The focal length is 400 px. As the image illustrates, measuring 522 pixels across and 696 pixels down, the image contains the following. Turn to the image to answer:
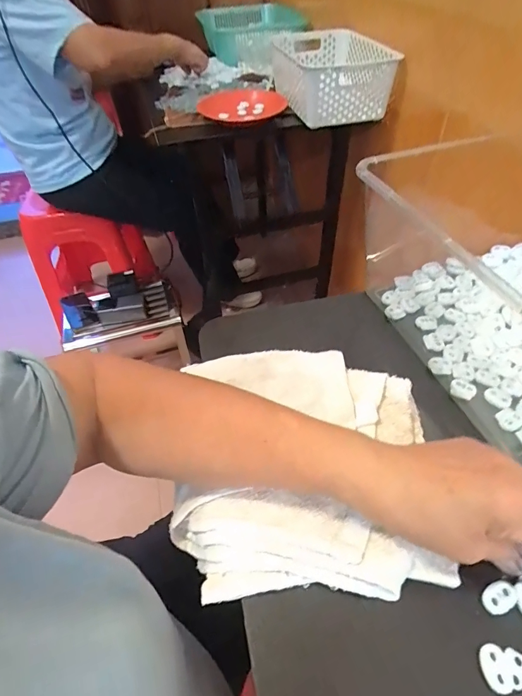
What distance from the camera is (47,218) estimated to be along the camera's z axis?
1191 millimetres

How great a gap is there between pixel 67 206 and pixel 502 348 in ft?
3.87

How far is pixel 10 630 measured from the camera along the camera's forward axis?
17.3 cm

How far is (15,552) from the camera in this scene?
18.6 cm

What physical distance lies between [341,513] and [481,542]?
0.298 ft

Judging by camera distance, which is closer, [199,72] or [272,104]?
[272,104]

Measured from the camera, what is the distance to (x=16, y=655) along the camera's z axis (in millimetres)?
171

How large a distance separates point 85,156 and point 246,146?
0.43 metres

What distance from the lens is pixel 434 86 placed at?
72.2cm

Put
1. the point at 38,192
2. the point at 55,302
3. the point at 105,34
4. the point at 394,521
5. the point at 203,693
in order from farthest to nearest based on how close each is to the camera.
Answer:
1. the point at 55,302
2. the point at 38,192
3. the point at 105,34
4. the point at 203,693
5. the point at 394,521

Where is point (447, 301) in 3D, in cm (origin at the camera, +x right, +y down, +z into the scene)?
(21.0, -5.2, 44.9)

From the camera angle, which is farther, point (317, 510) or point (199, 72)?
point (199, 72)

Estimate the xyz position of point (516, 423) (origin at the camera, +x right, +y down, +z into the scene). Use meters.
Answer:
(0.217, 0.064, 0.337)

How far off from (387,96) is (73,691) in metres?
1.03

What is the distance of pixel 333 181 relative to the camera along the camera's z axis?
1.04 m

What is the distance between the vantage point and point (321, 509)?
290 mm

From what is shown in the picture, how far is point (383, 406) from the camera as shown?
342mm

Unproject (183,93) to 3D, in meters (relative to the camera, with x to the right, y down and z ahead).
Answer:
(-0.203, -0.670, 1.046)

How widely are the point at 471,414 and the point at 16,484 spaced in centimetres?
35.4

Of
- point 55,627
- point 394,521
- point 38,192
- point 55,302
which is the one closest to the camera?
point 55,627

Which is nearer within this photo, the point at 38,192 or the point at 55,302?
the point at 38,192

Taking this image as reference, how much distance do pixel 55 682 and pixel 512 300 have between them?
0.49 metres

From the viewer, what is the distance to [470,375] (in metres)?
0.38
